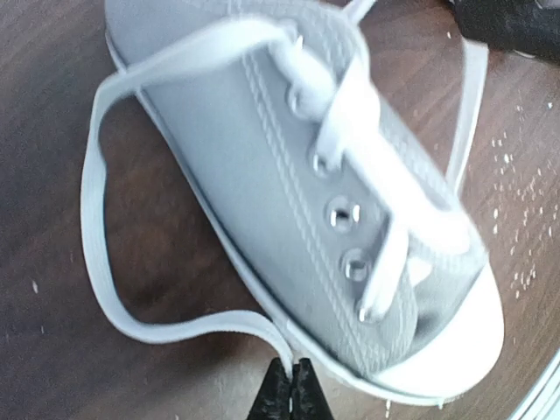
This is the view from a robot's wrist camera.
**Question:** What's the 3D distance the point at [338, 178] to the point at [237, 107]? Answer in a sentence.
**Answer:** That's roughly 3.3 centimetres.

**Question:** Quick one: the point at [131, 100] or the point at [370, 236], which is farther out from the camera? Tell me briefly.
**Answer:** The point at [131, 100], I'd say.

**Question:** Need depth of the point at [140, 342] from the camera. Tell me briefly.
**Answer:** Somewhere near 11.4 centimetres.

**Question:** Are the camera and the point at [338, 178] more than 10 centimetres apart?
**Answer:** no

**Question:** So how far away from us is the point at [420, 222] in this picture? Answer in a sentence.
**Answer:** It's about 7.3 centimetres away.

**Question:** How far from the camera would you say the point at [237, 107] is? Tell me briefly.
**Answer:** Somewhere near 7.6 centimetres.

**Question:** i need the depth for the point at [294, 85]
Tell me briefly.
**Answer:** Maybe 6.7 centimetres.

